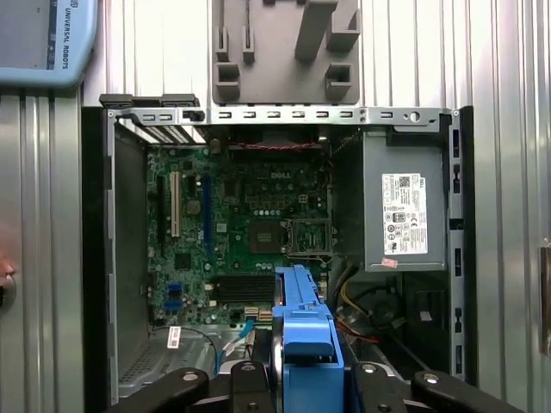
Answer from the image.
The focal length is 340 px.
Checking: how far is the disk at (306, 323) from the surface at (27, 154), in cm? 51.2
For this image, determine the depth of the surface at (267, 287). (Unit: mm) 461
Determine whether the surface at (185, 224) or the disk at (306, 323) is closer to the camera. disk at (306, 323)
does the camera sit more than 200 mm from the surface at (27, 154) Yes
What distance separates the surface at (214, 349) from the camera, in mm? 425
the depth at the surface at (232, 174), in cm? 46.4
